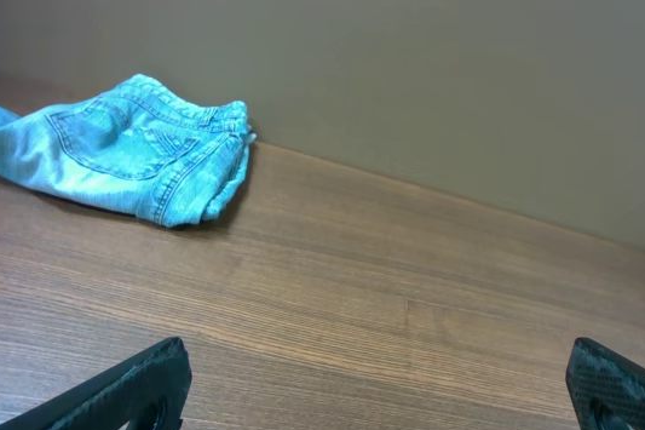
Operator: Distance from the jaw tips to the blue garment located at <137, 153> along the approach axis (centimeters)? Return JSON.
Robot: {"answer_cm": 34.1}
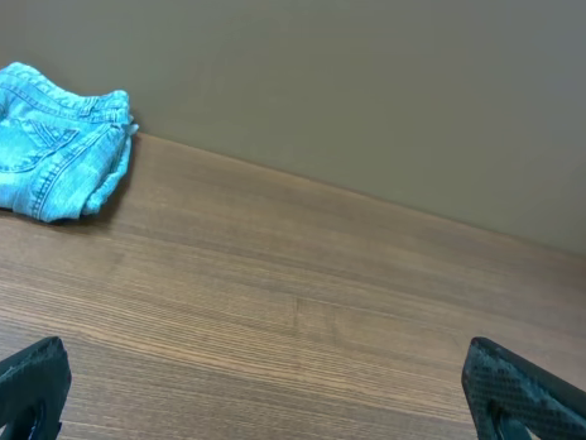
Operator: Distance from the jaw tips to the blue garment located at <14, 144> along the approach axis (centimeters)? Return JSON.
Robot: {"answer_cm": 34.1}
